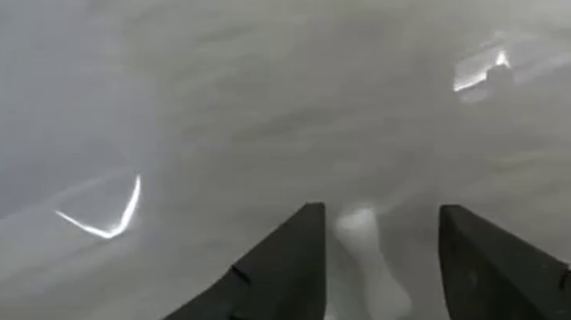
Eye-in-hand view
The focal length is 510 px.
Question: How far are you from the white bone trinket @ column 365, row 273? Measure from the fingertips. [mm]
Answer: The fingertips are 12 mm from the white bone trinket @ column 365, row 273.

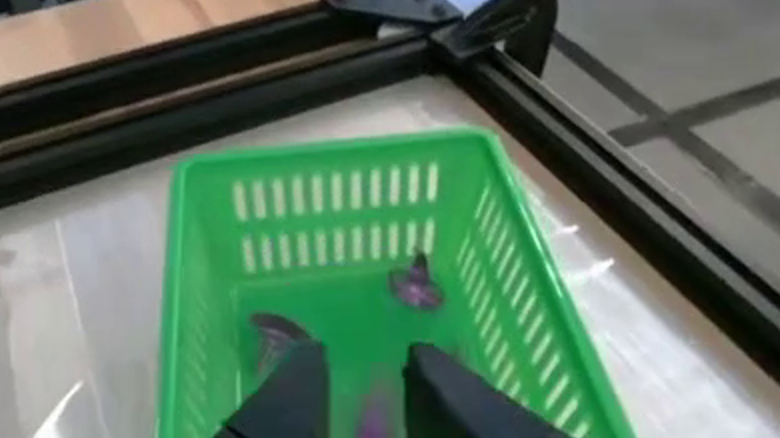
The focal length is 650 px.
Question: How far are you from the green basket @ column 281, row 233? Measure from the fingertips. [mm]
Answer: The fingertips are 138 mm from the green basket @ column 281, row 233.

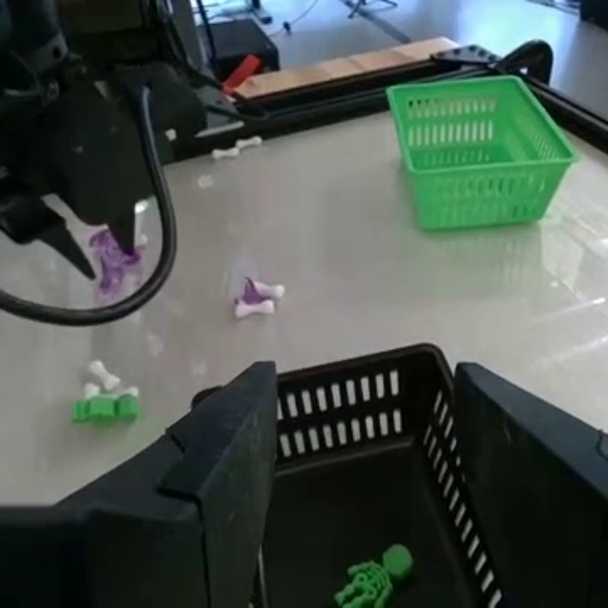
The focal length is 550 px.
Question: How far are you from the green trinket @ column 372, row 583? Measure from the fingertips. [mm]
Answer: The fingertips are 139 mm from the green trinket @ column 372, row 583.

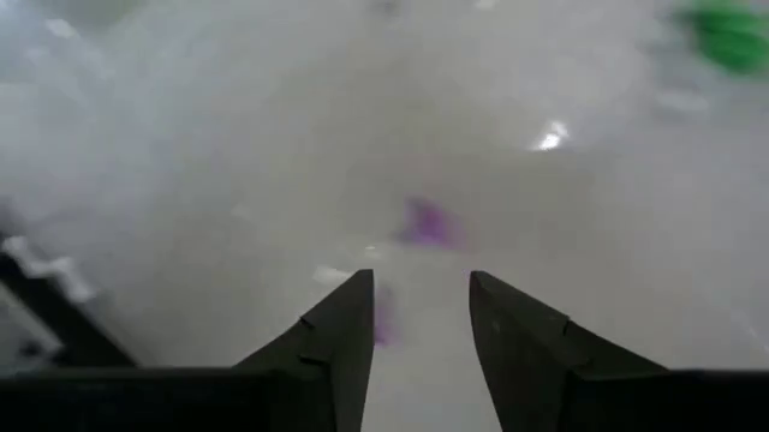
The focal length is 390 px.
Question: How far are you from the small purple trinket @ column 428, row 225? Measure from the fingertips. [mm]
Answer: The fingertips are 63 mm from the small purple trinket @ column 428, row 225.

